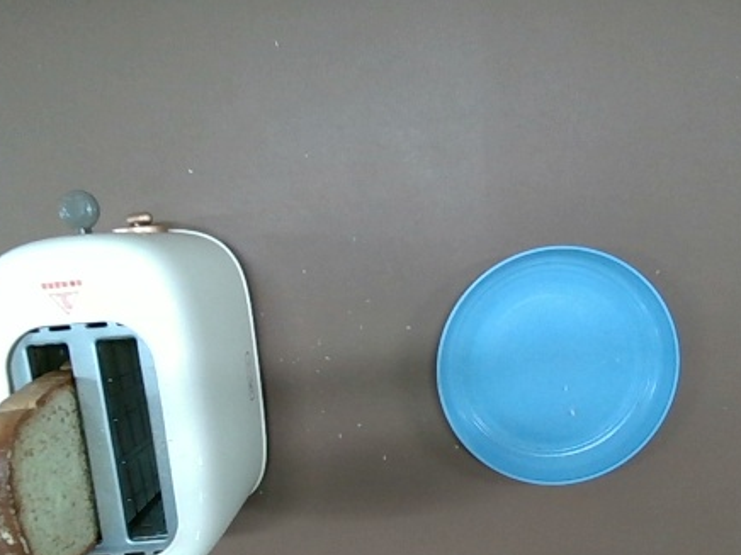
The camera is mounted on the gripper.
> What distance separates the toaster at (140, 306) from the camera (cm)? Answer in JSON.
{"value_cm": 38.6}
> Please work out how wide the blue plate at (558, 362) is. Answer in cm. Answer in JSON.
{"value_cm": 19.8}
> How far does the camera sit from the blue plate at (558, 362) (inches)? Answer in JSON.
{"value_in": 21.8}
